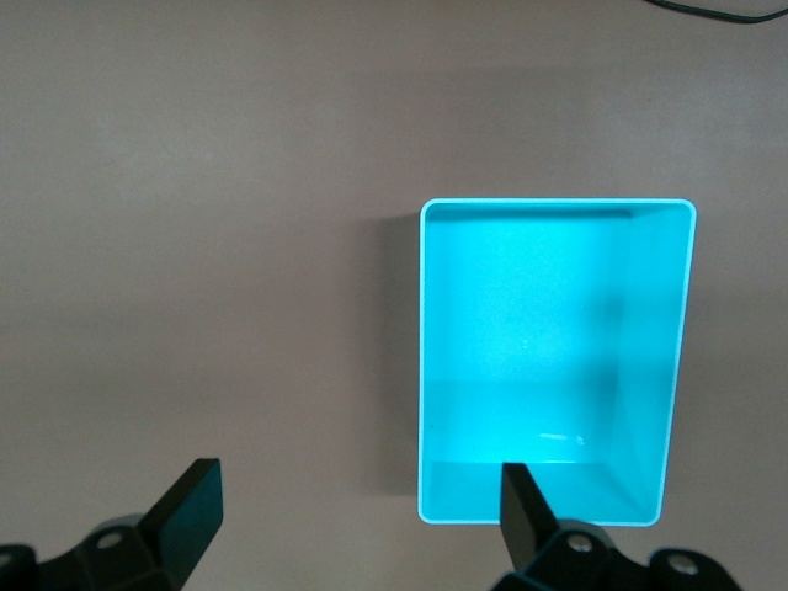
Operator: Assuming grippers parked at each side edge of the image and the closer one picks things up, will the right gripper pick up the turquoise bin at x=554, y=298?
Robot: yes
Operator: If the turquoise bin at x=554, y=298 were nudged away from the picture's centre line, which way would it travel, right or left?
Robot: right
